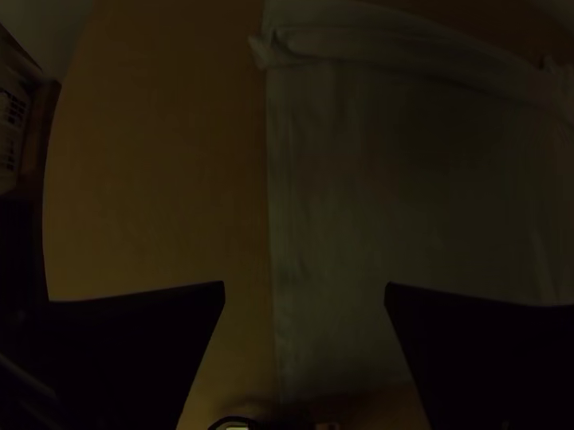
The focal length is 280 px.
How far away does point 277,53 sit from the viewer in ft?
0.764

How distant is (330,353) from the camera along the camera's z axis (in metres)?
0.220

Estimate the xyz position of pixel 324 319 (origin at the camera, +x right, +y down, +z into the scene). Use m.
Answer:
(0.031, 0.089, 0.222)

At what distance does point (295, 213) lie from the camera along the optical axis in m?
0.227

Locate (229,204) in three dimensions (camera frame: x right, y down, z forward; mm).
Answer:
(-48, -9, 227)

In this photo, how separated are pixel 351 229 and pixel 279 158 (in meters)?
0.085

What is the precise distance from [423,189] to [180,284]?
234 mm

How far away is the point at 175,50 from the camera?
0.237 metres

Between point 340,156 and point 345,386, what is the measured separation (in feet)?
0.697

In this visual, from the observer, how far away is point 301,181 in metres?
0.229

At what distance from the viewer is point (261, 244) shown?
225 millimetres

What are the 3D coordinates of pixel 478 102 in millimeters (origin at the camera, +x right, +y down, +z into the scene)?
(218, -132, 241)

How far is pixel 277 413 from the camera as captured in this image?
0.702 feet

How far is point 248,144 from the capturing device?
0.758ft

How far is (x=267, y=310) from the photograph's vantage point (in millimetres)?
221

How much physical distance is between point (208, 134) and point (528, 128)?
385 millimetres

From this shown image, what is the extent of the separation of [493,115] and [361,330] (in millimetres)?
283

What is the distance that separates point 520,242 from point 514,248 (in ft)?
0.043

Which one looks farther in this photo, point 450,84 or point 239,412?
point 450,84
